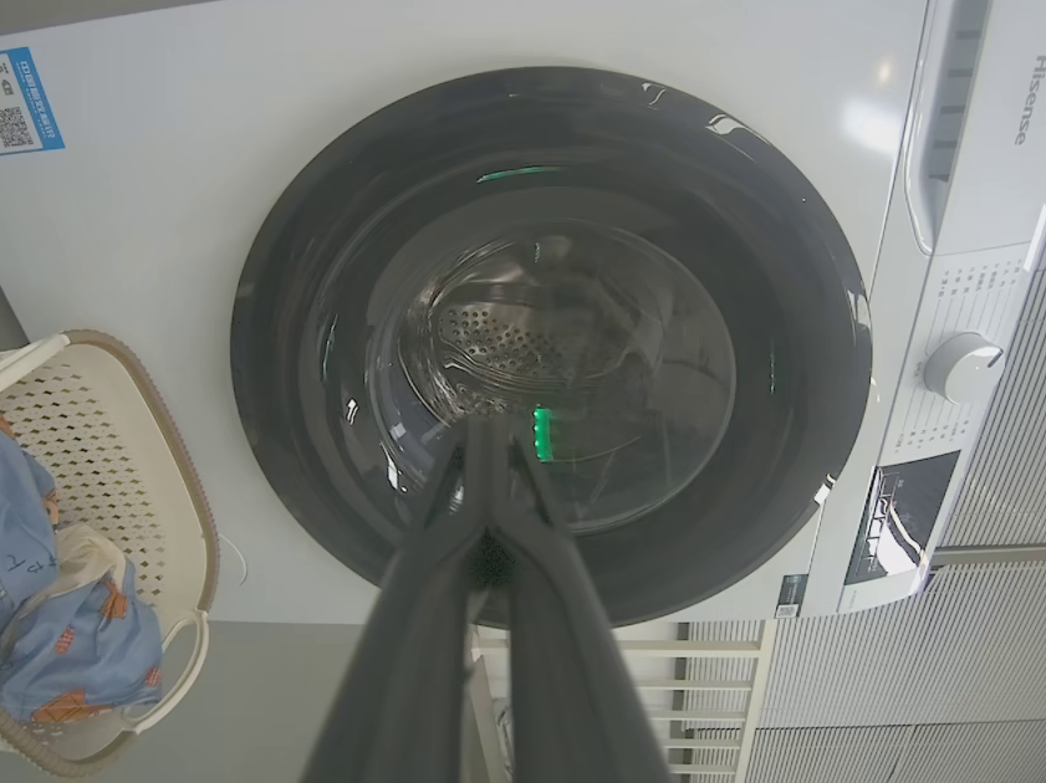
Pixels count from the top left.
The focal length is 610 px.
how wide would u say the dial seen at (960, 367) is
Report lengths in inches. 1.9
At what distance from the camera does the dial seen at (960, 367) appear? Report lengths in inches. 18.4
